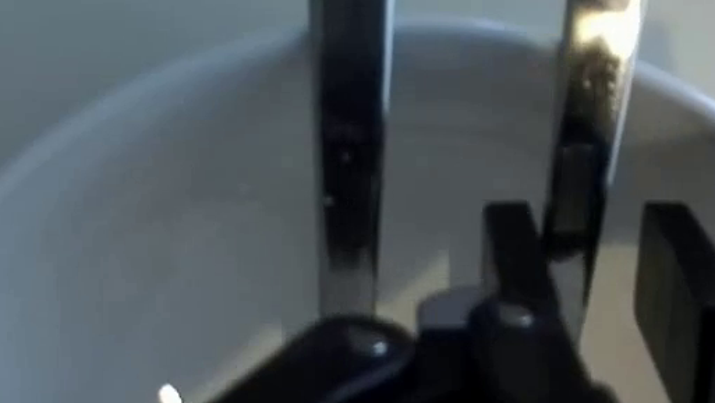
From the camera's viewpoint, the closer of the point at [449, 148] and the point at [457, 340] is the point at [457, 340].
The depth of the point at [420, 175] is 8.1 inches.
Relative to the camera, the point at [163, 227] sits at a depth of 7.8 inches.
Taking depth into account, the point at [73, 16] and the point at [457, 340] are 4.6 inches apart.
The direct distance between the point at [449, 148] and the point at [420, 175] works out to 0.3 inches.
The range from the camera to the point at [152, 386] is 8.3 inches.
